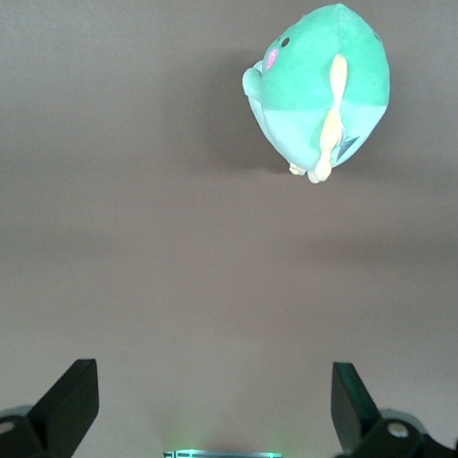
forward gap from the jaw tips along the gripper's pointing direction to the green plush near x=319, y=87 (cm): 14.2
